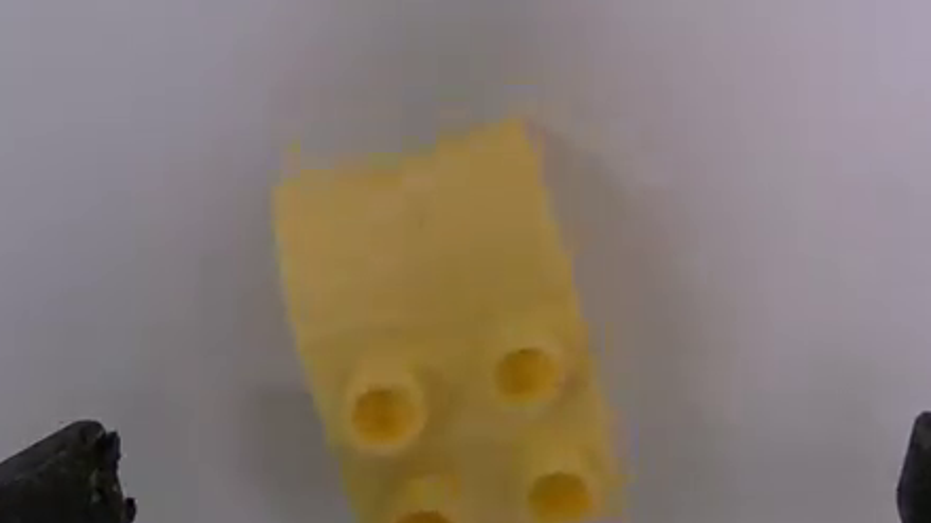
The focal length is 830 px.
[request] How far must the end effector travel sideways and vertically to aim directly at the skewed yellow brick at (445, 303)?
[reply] left 0.7cm and up 2.2cm
